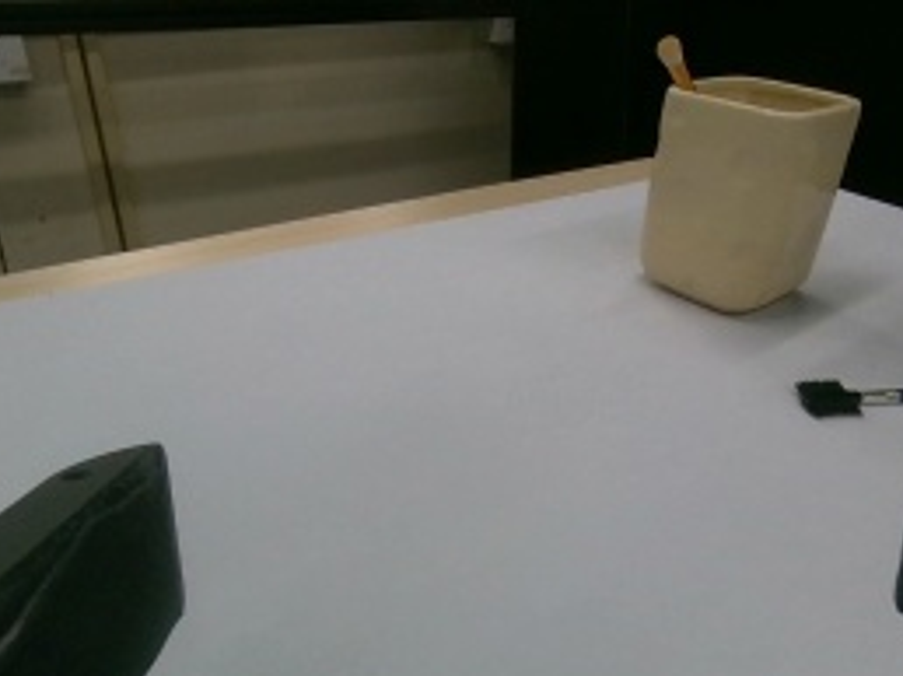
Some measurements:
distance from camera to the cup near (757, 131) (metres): 0.372
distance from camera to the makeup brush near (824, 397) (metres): 0.354
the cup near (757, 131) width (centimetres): 9.5
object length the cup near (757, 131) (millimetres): 136
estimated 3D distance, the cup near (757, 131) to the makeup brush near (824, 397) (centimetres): 13.5
